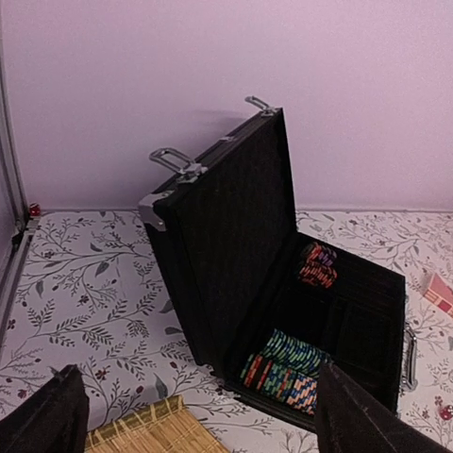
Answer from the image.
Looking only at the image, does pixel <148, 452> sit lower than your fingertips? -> Yes.
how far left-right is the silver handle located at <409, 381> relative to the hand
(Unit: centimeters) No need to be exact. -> Should be 28 cm to the right.
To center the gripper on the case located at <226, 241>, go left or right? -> Pretty sure it's right.
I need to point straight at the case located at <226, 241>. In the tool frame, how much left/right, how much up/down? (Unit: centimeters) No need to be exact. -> Move 2 cm to the right and 5 cm down.
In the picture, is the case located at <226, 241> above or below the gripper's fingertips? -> In the picture, the case located at <226, 241> is above the gripper's fingertips.
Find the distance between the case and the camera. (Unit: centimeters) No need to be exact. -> Approximately 29 cm.
